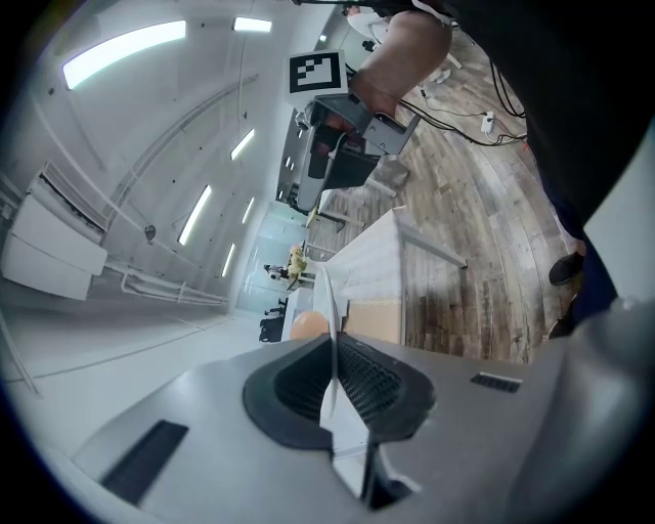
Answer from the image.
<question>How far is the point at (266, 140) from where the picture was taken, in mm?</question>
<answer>3875 mm.</answer>
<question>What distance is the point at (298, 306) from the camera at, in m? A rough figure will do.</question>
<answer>0.62 m.</answer>
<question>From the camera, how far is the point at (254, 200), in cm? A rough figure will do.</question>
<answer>533 cm.</answer>
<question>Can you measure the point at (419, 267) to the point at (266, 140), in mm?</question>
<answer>5359 mm.</answer>
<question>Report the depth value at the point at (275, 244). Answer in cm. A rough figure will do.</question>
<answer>552 cm.</answer>
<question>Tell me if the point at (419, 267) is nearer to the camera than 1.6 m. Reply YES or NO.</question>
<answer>YES.</answer>
